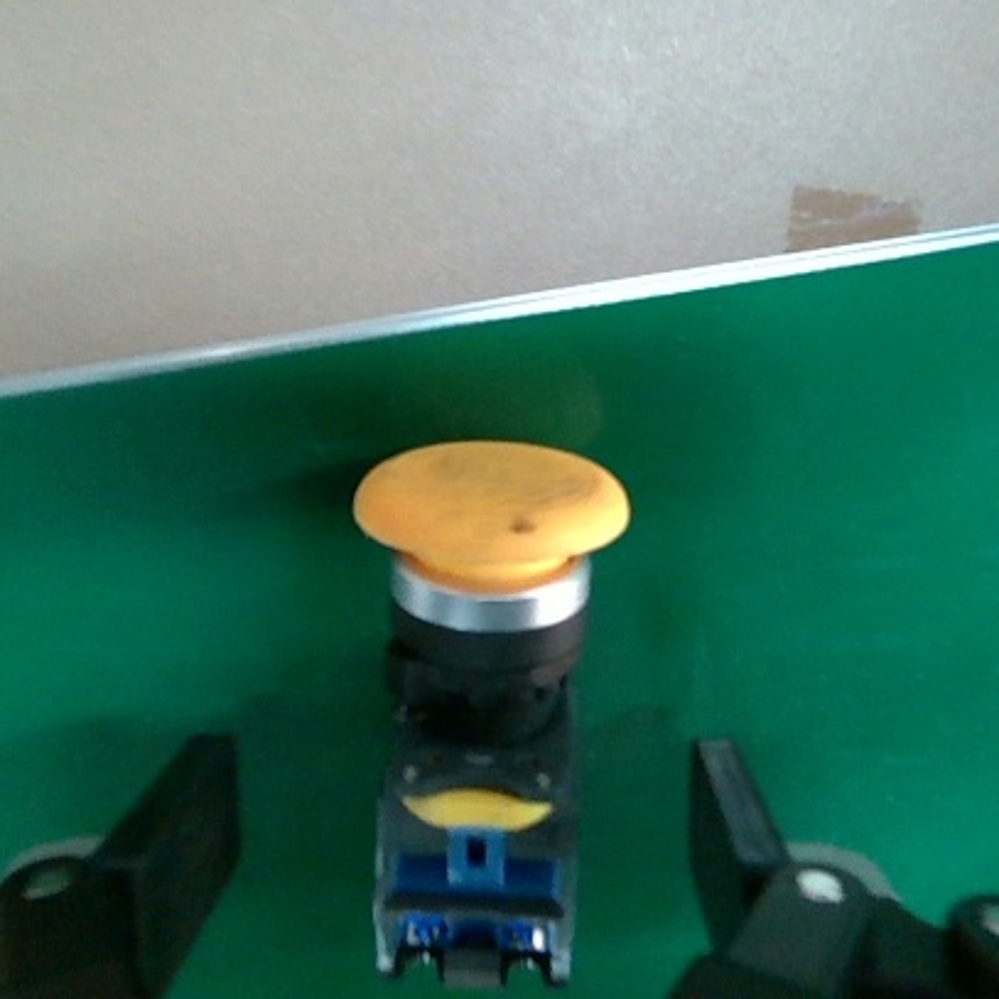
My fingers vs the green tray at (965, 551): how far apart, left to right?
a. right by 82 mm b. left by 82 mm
a. right by 82 mm
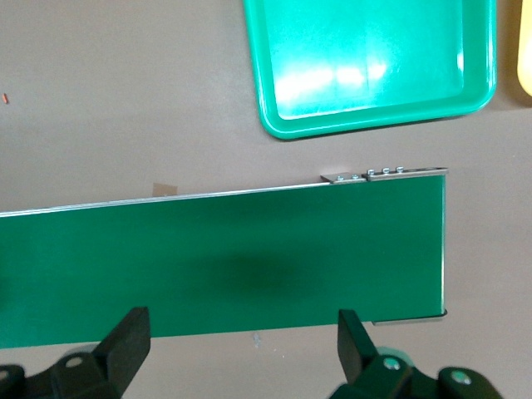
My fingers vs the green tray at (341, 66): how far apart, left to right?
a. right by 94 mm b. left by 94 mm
a. right by 94 mm
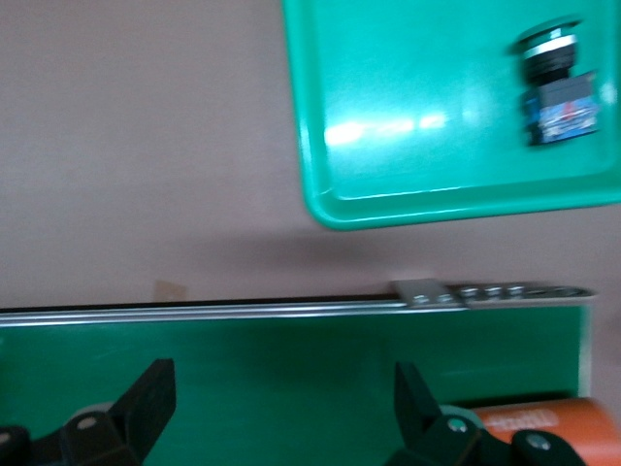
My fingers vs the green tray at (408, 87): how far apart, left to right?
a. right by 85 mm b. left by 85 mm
a. right by 85 mm
